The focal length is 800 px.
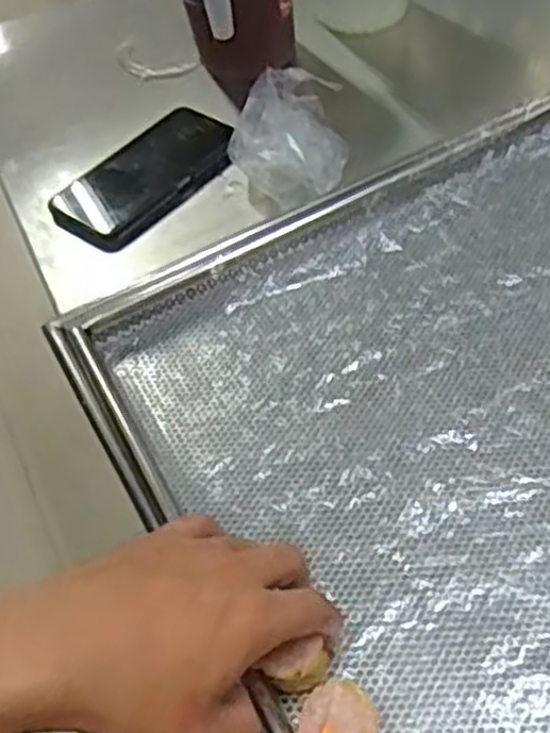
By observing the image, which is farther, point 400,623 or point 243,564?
point 400,623

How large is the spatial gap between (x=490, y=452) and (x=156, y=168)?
1.310ft

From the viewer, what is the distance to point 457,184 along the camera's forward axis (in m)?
0.620

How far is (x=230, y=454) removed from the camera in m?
0.507

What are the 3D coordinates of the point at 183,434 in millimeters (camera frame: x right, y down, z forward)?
(-58, 44, 523)

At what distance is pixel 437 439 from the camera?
1.585ft

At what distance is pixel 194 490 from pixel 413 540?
0.442 ft

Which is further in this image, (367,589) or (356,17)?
(356,17)

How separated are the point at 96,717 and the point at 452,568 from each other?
208 mm

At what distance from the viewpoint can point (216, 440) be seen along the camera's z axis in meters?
0.517

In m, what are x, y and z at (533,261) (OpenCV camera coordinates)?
(0.186, -0.076, 0.564)

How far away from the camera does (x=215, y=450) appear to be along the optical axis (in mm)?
511

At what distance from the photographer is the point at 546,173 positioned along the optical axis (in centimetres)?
61.4

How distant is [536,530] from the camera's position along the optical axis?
1.422 feet

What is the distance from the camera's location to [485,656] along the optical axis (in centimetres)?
39.4

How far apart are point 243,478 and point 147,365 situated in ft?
0.405

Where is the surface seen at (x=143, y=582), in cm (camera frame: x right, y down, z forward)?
(-5.2, 8.6, 32.5)

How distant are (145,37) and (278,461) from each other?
152.8 cm

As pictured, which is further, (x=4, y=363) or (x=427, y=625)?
(x=4, y=363)

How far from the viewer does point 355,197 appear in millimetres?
614

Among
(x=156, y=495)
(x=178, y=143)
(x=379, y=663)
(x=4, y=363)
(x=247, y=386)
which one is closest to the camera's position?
(x=379, y=663)

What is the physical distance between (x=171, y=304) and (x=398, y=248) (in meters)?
0.171

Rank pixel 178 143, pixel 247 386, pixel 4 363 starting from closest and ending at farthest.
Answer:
pixel 247 386 → pixel 178 143 → pixel 4 363
